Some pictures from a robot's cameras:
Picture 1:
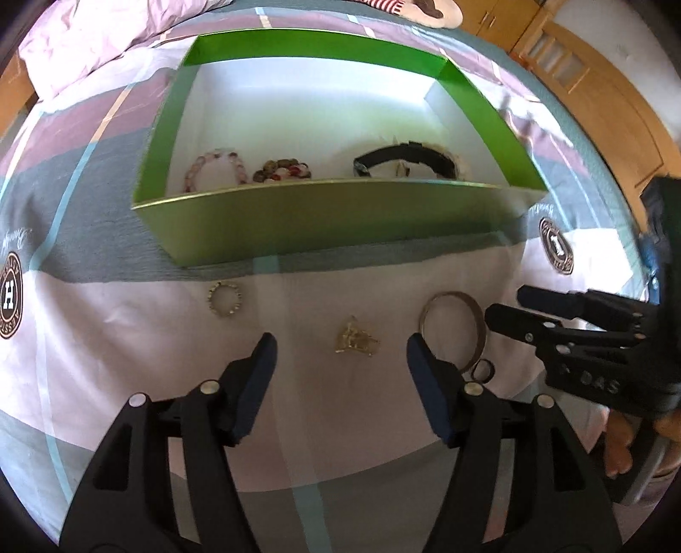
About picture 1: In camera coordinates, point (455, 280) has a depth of 0.188 metres.
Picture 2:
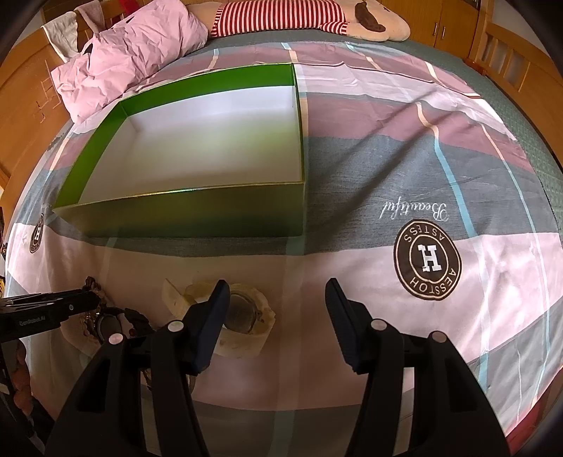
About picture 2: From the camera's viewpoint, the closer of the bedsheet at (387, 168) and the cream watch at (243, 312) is the cream watch.
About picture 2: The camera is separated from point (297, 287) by 0.165 metres.
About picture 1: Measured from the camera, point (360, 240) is 0.174 metres away.
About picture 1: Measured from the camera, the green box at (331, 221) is 0.138 metres away.
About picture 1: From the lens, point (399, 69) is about 0.231 metres away.
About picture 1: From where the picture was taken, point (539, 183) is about 0.165 metres away.
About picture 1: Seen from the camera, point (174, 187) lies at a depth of 0.139 metres.
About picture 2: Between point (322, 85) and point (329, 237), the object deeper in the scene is point (322, 85).
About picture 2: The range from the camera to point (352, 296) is 0.162 metres.
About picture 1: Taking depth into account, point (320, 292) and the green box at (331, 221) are 0.047 metres apart.
